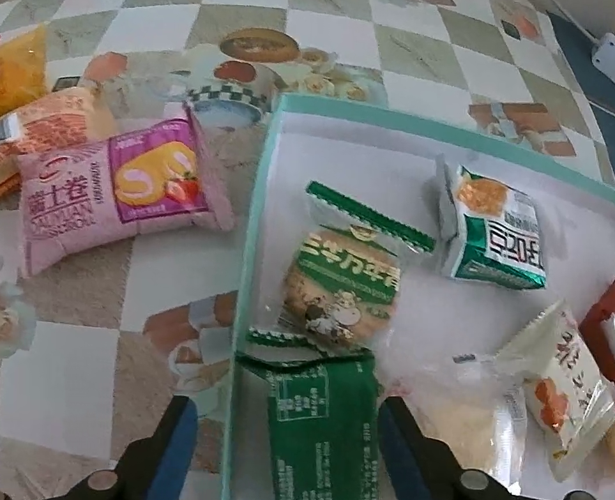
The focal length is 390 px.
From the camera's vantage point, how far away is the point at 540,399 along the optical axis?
16.3 cm

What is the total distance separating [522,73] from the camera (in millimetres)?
284

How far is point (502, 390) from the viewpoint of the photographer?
5.70 inches

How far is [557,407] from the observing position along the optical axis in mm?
159

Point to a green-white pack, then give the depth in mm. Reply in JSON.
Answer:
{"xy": [493, 230], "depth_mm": 176}

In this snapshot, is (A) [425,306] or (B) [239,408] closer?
(B) [239,408]

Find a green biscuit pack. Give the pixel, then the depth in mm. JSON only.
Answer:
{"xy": [341, 281], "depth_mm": 165}

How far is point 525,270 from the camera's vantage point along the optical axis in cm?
17.6

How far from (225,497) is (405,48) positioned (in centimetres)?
30.3

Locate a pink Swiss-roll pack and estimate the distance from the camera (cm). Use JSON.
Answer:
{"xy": [120, 198], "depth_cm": 15.5}

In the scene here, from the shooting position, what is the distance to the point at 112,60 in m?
0.225

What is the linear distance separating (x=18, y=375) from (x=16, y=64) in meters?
0.185

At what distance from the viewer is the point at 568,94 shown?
11.46 inches

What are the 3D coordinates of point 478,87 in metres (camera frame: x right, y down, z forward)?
(0.130, -0.127, 0.262)

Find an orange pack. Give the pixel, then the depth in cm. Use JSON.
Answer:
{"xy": [30, 140], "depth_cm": 16.2}

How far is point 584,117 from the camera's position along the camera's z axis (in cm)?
28.3

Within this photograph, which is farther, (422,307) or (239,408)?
(422,307)

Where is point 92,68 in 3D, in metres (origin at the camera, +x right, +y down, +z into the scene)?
(-0.144, -0.132, 0.221)

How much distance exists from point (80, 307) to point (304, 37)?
0.745 feet

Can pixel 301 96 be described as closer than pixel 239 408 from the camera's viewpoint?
No

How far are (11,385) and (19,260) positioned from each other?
66mm

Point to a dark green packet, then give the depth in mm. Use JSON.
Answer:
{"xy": [324, 447], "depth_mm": 131}
